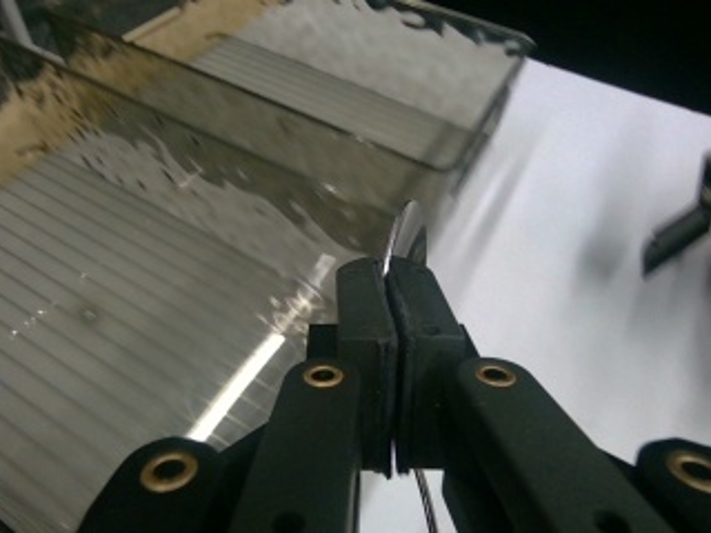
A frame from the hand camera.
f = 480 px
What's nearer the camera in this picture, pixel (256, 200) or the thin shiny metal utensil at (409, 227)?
The thin shiny metal utensil at (409, 227)
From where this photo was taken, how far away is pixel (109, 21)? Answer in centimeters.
~31.8 cm
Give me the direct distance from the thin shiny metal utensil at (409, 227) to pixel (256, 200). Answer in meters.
~0.118 m
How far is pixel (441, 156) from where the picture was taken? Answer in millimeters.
~341 mm
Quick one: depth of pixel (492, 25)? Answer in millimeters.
~313 mm
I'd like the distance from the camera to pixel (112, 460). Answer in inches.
~7.7 in
